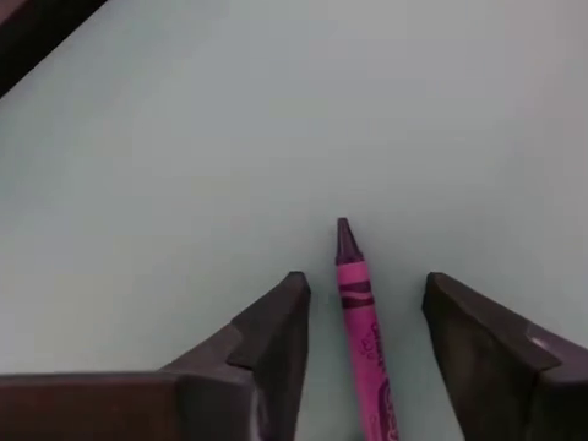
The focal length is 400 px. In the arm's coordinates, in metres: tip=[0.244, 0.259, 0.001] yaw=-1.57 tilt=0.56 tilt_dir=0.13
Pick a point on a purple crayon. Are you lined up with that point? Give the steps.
Purple crayon: pixel (359, 331)
Spot straight below the gripper: (368, 292)
Gap right in the image ≈ -0.002 m
Gap up in the image ≈ -0.010 m
Image right, in the arm's axes = (cos(yaw), sin(yaw)) = (cos(-1.57), sin(-1.57)) = (0.001, -1.000)
Image up, in the arm's axes = (-sin(yaw), cos(yaw)) = (1.000, 0.001)
Move = gap right · image right + gap up · image up = -0.002 · (0.001, -1.000) + (-0.010) · (1.000, 0.001) = (-0.010, 0.002) m
Target = tip + move = (0.244, 0.259) + (-0.010, 0.002) = (0.234, 0.261) m
Distance to move = √((-0.010)² + 0.002²) = 0.010 m
Lined up (within 0.02 m)? 0.010 < 0.02, so yes
